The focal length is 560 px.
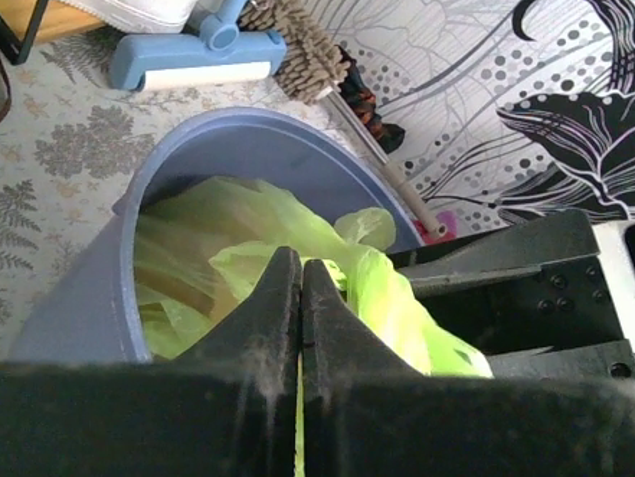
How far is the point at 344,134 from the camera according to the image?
84.6cm

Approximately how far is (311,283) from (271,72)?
27.23 inches

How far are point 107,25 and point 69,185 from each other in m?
0.226

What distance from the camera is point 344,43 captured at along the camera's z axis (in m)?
0.917

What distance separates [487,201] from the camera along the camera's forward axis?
0.906 metres

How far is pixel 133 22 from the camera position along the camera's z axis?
1.985 feet

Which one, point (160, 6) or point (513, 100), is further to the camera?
point (513, 100)

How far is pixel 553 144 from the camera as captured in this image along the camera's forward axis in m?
0.797

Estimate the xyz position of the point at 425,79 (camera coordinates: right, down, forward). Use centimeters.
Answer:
(16.9, -24.9, 86.5)

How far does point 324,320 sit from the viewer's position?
9.8 cm

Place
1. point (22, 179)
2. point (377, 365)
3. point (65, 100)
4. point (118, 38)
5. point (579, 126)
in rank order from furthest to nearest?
point (579, 126) → point (118, 38) → point (65, 100) → point (22, 179) → point (377, 365)

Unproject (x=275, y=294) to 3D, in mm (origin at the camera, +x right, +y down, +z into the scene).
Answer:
(-8, 11, 111)

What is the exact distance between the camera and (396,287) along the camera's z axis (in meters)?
0.158

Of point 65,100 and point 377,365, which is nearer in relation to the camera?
point 377,365

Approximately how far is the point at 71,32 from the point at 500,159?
0.621 meters

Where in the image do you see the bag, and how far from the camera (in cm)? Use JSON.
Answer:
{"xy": [386, 291], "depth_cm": 15.4}

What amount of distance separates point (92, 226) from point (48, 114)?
0.131 metres

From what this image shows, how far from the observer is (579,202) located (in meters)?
0.818
